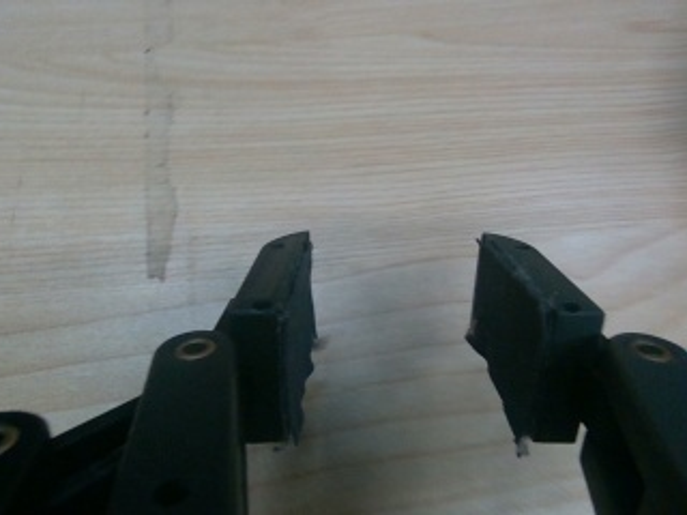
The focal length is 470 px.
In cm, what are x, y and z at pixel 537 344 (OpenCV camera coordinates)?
(3.1, 1.4, 7.4)

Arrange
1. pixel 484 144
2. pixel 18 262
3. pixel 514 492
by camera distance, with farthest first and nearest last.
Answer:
pixel 484 144
pixel 18 262
pixel 514 492

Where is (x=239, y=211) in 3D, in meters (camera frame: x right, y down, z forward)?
(-0.031, -0.014, 0.139)

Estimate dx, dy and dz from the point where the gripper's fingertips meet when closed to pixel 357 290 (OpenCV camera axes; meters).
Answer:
(-0.008, 0.002, 0.015)

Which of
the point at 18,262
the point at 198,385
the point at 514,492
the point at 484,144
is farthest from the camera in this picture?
the point at 484,144

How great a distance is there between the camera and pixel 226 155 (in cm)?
14.8

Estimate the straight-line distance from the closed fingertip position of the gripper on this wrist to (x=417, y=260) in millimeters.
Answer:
24

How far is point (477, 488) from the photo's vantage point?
10.7 cm

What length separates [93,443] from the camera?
6.3cm

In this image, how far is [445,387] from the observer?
0.385 ft

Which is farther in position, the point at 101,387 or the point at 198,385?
the point at 101,387

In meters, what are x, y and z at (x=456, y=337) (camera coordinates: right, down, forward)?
(0.030, 0.021, 0.124)

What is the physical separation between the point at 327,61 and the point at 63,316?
0.12 meters

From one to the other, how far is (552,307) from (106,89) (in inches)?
6.17

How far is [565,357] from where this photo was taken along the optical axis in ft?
0.24

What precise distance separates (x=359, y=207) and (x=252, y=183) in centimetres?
3.4

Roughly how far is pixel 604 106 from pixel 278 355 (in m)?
0.16

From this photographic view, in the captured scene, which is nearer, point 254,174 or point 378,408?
point 378,408

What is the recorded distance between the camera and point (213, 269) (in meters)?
0.13

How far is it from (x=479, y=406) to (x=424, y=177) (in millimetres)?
71

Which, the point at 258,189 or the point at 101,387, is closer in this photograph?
the point at 101,387

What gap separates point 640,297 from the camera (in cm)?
13.2

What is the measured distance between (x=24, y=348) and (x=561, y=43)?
209 millimetres

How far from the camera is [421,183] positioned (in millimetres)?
147

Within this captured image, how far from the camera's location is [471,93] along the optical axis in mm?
167

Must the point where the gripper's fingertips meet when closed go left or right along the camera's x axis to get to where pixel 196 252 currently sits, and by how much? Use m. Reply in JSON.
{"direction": "left", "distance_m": 0.053}

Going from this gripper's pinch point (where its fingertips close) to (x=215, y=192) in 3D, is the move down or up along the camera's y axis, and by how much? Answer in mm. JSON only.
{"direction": "up", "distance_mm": 27}
